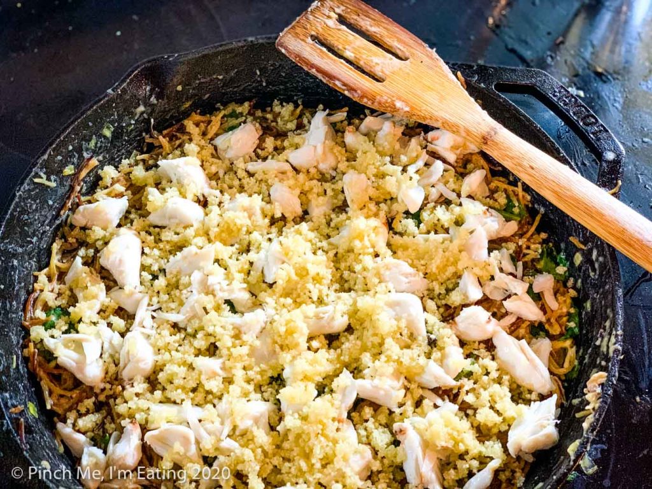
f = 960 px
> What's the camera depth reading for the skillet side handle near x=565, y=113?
529 mm from the camera.
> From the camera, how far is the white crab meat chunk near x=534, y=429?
Around 466 mm.
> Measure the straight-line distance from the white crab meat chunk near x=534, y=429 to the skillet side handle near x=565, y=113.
About 177 mm.
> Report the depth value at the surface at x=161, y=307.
About 505 mm from the camera.
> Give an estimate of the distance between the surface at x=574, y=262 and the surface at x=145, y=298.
Straight line: 231 mm.
